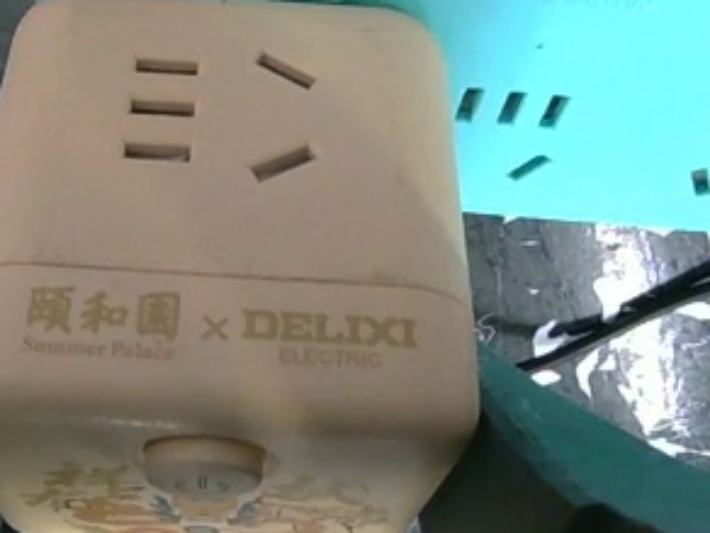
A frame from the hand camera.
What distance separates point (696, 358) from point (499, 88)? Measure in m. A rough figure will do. Approximately 0.12 meters.
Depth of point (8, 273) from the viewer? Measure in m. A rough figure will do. Approximately 0.10 meters.
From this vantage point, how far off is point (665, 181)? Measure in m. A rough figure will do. Approximately 0.16 meters.
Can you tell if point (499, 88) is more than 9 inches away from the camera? No.
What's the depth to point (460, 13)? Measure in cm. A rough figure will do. Approximately 13 centimeters.
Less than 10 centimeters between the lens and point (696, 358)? No.
